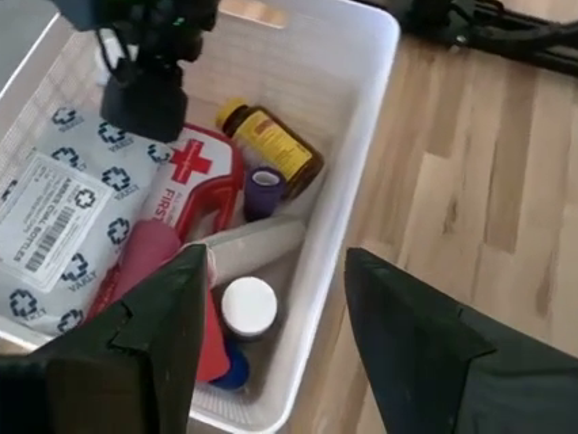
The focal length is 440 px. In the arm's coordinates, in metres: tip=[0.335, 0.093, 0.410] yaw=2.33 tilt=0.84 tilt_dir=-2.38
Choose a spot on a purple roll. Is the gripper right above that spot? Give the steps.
Purple roll: pixel (265, 190)
Where the gripper would land: (255, 387)
Gap right in the picture ≈ 0.011 m
Gap up in the picture ≈ 0.188 m
Picture right, in the arm's axes = (cos(yaw), sin(yaw)) = (cos(2.33), sin(2.33)) = (-0.688, 0.725)
Picture up, in the arm's axes = (-sin(yaw), cos(yaw)) = (-0.725, -0.688)
Move = gap right · picture right + gap up · picture up = 0.011 · (-0.688, 0.725) + 0.188 · (-0.725, -0.688) = (-0.144, -0.121) m
New position = tip + move = (0.335, 0.093) + (-0.144, -0.121) = (0.191, -0.028) m
Distance to move = √((-0.144)² + (-0.121)²) = 0.188 m
Lined up (within 0.02 m)? 0.188 ≥ 0.02, so no
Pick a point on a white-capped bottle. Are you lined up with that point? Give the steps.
White-capped bottle: pixel (250, 305)
Where the gripper would land: (255, 387)
Gap right in the picture ≈ -0.006 m
Gap up in the picture ≈ 0.064 m
Picture right, in the arm's axes = (cos(yaw), sin(yaw)) = (cos(2.33), sin(2.33)) = (-0.688, 0.725)
Picture up, in the arm's axes = (-sin(yaw), cos(yaw)) = (-0.725, -0.688)
Move = gap right · picture right + gap up · picture up = -0.006 · (-0.688, 0.725) + 0.064 · (-0.725, -0.688) = (-0.042, -0.048) m
New position = tip + move = (0.335, 0.093) + (-0.042, -0.048) = (0.293, 0.045) m
Distance to move = √((-0.042)² + (-0.048)²) = 0.064 m
Lined up (within 0.02 m)? 0.064 ≥ 0.02, so no
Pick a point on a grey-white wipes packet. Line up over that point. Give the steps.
Grey-white wipes packet: pixel (52, 217)
Where the gripper would land: (255, 387)
Gap right in the picture ≈ -0.174 m
Gap up in the picture ≈ 0.122 m
Picture right, in the arm's axes = (cos(yaw), sin(yaw)) = (cos(2.33), sin(2.33)) = (-0.688, 0.725)
Picture up, in the arm's axes = (-sin(yaw), cos(yaw)) = (-0.725, -0.688)
Move = gap right · picture right + gap up · picture up = -0.174 · (-0.688, 0.725) + 0.122 · (-0.725, -0.688) = (0.031, -0.210) m
New position = tip + move = (0.335, 0.093) + (0.031, -0.210) = (0.366, -0.117) m
Distance to move = √(0.031² + (-0.210)²) = 0.212 m
Lined up before the move (within 0.02 m)? 0.212 ≥ 0.02, so no
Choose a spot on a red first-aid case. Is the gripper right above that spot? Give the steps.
Red first-aid case: pixel (200, 168)
Where the gripper would land: (255, 387)
Gap right in the picture ≈ -0.059 m
Gap up in the picture ≈ 0.216 m
Picture right, in the arm's axes = (cos(yaw), sin(yaw)) = (cos(2.33), sin(2.33)) = (-0.688, 0.725)
Picture up, in the arm's axes = (-sin(yaw), cos(yaw)) = (-0.725, -0.688)
Move = gap right · picture right + gap up · picture up = -0.059 · (-0.688, 0.725) + 0.216 · (-0.725, -0.688) = (-0.116, -0.191) m
New position = tip + move = (0.335, 0.093) + (-0.116, -0.191) = (0.219, -0.098) m
Distance to move = √((-0.116)² + (-0.191)²) = 0.223 m
Lined up (within 0.02 m)? 0.223 ≥ 0.02, so no
